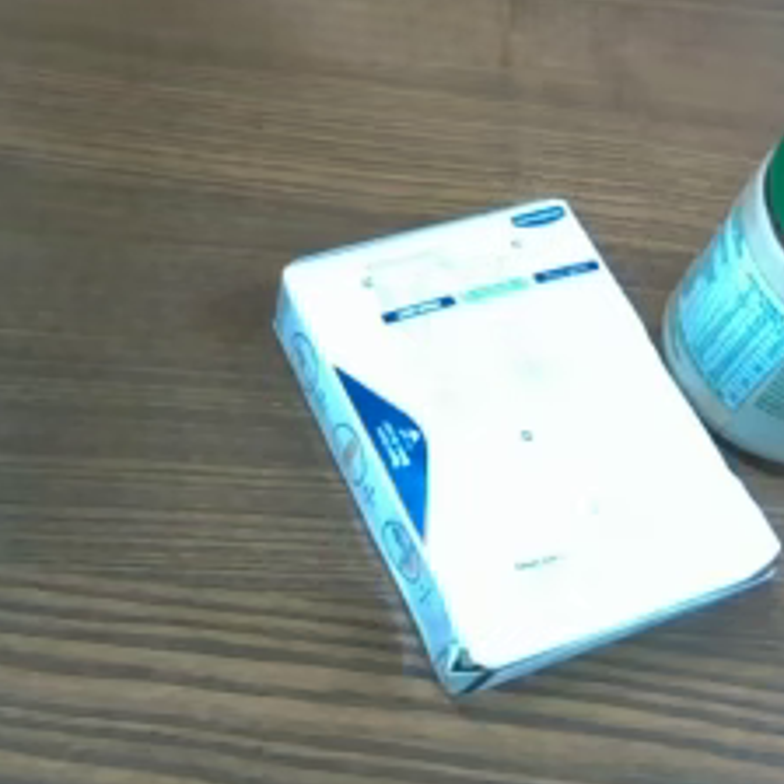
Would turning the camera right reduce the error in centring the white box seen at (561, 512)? yes
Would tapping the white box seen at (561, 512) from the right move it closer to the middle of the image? yes
